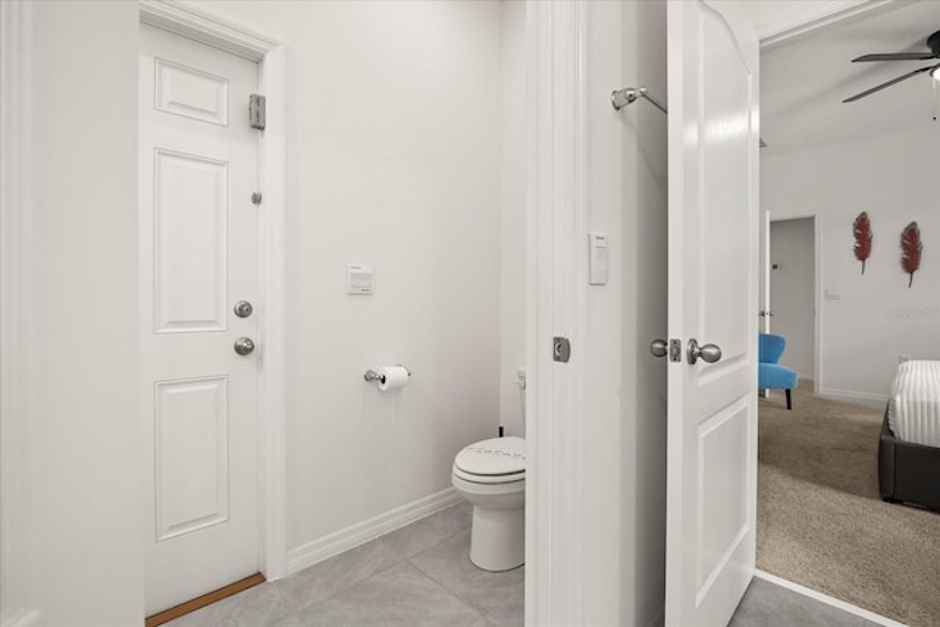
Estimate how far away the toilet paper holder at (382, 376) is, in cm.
197.7
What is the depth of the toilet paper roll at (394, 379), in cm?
197.6
